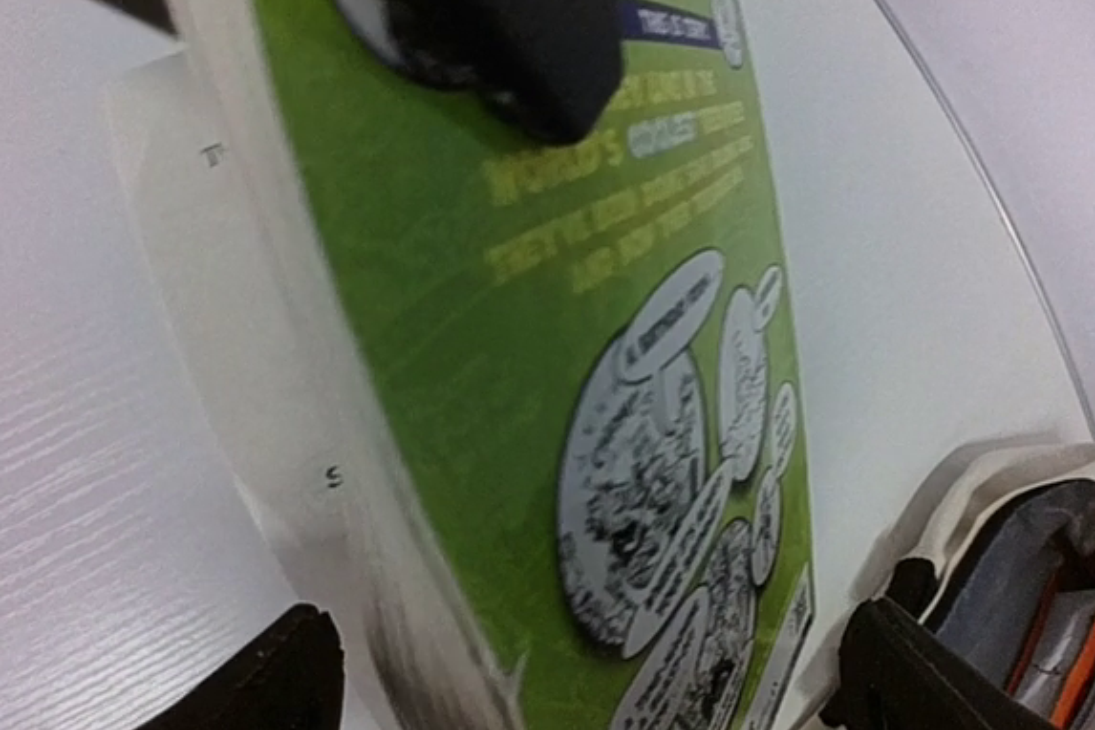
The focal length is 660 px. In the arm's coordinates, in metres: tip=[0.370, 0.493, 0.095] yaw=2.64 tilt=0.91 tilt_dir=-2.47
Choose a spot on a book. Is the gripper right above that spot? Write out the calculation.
Book: at (631, 329)
Going straight down, the gripper lands at: (459, 593)
Gap right in the image ≈ -0.011 m, after correcting for the viewing angle (in raw pixels, the point is right of the landing spot)
Gap up in the image ≈ 0.041 m
Image right, in the arm's axes = (cos(yaw), sin(yaw)) = (cos(2.64), sin(2.64)) = (-0.877, 0.481)
Image up, in the arm's axes = (-sin(yaw), cos(yaw)) = (-0.481, -0.877)
Move = gap right × image right + gap up × image up = -0.011 × (-0.877, 0.481) + 0.041 × (-0.481, -0.877) = (-0.010, -0.041) m
Target = tip + move = (0.370, 0.493) + (-0.010, -0.041) = (0.360, 0.452) m
Distance to move = √((-0.010)² + (-0.041)²) = 0.042 m
Lined up (within 0.02 m)? 0.042 ≥ 0.02, so no
